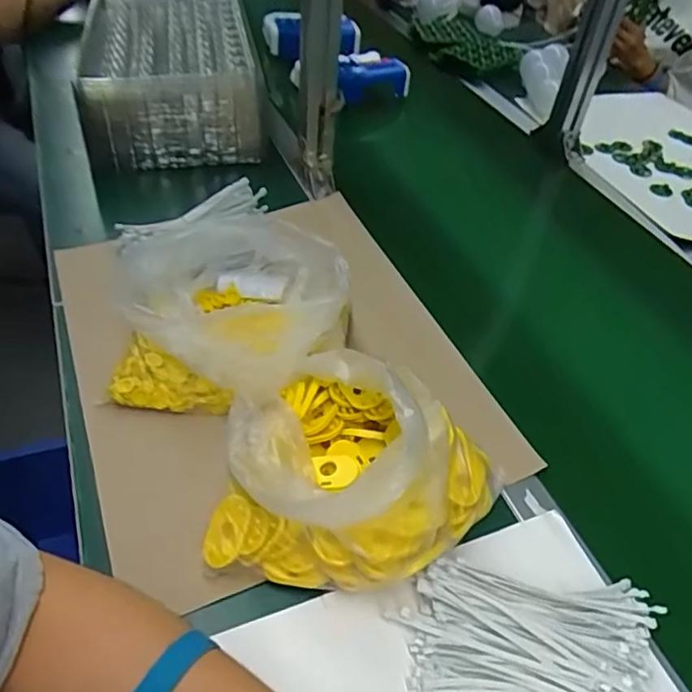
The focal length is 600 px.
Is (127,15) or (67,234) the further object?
(127,15)

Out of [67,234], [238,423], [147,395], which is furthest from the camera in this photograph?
[67,234]

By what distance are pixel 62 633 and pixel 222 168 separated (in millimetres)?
667

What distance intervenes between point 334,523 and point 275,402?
156 mm

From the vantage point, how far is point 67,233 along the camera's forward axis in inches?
29.29

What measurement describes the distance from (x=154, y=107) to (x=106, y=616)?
614 mm

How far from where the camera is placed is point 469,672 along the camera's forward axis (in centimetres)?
42.3

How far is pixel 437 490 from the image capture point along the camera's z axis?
0.437m

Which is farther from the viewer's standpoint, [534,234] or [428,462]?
[534,234]

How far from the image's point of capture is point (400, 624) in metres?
0.441

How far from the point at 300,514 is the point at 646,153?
3.154 ft

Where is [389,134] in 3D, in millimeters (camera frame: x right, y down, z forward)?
(84, -409, 1152)

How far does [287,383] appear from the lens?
565 millimetres

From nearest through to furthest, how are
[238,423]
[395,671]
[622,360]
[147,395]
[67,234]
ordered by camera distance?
1. [395,671]
2. [238,423]
3. [147,395]
4. [67,234]
5. [622,360]

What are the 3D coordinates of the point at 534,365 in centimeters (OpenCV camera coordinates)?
(37.6, 3.8, 119.3)

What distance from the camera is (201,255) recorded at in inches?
25.60

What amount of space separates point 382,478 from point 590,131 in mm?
871

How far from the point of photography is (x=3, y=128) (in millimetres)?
1169

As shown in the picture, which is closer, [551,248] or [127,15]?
[127,15]

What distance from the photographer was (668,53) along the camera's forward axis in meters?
1.429

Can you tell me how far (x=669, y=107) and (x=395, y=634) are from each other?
1.184 metres

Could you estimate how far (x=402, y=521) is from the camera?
1.449 ft

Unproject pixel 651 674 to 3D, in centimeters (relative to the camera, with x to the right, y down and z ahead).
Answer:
(21.6, 23.2, 42.1)
